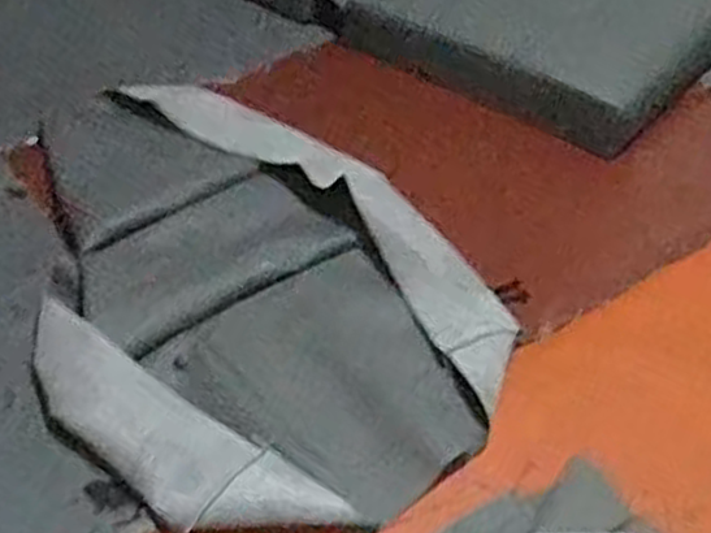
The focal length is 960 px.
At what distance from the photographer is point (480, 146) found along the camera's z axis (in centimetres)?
135.3

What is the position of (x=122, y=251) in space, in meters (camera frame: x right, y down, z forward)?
(-0.276, -0.018, 1.140)

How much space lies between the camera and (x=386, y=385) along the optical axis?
102.0 centimetres

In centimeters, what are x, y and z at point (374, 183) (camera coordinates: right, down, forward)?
(2.4, -10.3, 119.3)

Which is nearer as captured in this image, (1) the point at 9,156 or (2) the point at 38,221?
(2) the point at 38,221

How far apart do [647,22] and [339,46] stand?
525mm

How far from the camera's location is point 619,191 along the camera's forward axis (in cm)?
129.3

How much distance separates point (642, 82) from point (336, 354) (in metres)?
0.759

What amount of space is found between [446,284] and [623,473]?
0.932ft

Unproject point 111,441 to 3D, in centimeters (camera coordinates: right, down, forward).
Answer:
(-23.5, 16.8, 93.2)

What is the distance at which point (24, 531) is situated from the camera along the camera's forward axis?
89.0 centimetres

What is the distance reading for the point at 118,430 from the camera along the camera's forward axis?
935 mm

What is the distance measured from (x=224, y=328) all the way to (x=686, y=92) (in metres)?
0.844

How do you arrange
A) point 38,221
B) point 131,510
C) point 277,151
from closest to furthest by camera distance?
point 131,510
point 38,221
point 277,151

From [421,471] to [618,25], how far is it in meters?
0.981

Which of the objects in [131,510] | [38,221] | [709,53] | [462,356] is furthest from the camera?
[709,53]

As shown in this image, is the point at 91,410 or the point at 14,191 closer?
the point at 91,410

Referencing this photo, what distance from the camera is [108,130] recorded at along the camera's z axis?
1308 millimetres

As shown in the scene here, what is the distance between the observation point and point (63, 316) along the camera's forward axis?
104.4 cm

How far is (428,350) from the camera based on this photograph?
1041 mm

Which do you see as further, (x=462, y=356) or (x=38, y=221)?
(x=38, y=221)

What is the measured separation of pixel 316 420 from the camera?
38.96 inches

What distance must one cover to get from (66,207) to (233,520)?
49.7 cm
